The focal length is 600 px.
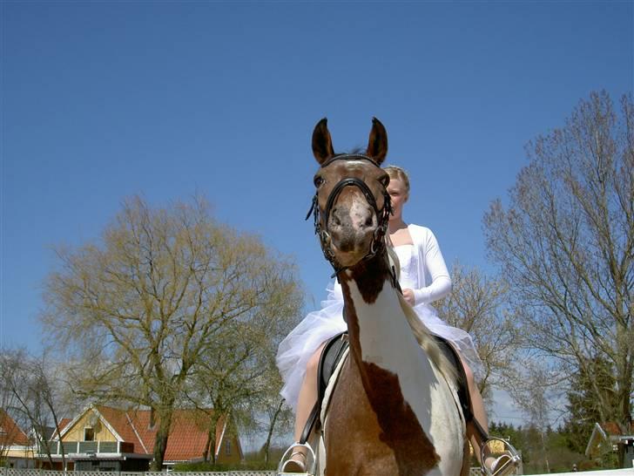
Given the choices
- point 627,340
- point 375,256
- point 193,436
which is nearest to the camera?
point 375,256

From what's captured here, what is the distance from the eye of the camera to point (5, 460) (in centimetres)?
3966

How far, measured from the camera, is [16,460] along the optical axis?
48000 millimetres

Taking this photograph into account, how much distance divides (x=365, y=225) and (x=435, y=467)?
1.36 m

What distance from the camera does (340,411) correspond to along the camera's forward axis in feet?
11.1

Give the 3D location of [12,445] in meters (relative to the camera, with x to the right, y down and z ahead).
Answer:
(-22.54, 15.32, 44.69)

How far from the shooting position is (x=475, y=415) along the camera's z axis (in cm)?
392

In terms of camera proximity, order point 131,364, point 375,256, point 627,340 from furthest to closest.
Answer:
point 131,364 > point 627,340 > point 375,256

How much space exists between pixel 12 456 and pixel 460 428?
57822 mm

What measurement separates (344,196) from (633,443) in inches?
661

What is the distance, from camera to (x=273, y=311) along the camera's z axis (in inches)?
1293

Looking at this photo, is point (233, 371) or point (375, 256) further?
point (233, 371)

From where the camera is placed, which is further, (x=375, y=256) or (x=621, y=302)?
(x=621, y=302)

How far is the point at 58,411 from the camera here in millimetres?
31547

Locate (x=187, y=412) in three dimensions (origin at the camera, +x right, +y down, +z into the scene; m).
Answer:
(-6.58, 8.89, 30.70)

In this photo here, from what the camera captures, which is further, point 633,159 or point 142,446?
point 142,446

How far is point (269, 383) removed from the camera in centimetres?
3259

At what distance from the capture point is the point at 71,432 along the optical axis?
5316cm

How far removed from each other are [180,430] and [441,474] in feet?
156

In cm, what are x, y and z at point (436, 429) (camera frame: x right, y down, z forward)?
(65, 103, 326)

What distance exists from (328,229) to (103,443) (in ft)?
176

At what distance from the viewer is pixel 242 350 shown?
107 ft

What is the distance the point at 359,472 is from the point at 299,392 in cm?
139
